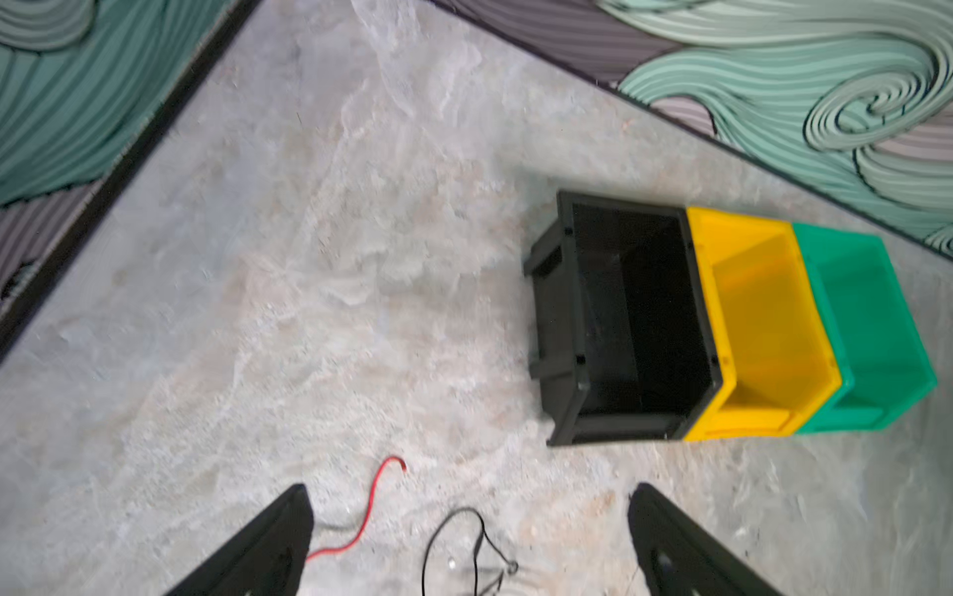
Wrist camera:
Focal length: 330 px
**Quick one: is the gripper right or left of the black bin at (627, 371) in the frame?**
Left.

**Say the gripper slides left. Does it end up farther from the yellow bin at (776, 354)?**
Yes.

